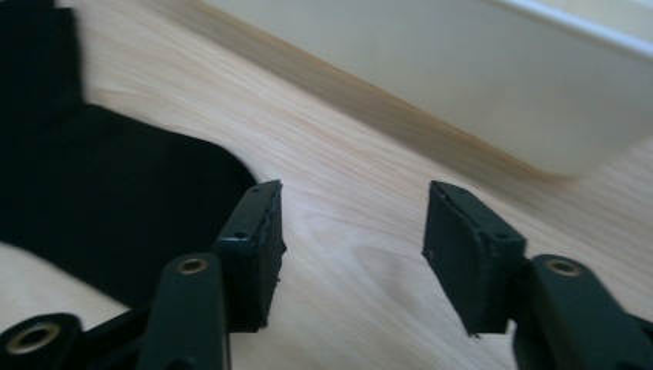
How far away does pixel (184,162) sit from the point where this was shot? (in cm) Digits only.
17.6
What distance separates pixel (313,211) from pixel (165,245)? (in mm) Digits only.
71
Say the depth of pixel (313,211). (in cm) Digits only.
16.0
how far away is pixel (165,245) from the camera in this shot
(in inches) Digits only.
6.2
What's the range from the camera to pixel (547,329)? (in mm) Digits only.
57
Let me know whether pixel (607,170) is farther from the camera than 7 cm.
Yes.
